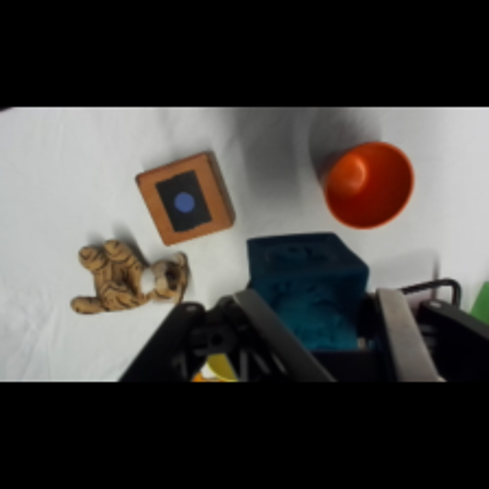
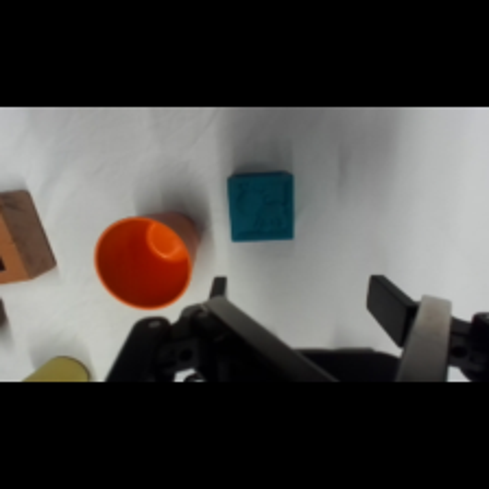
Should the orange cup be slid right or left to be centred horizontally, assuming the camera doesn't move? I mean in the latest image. Right.
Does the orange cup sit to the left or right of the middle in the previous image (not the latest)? Right.
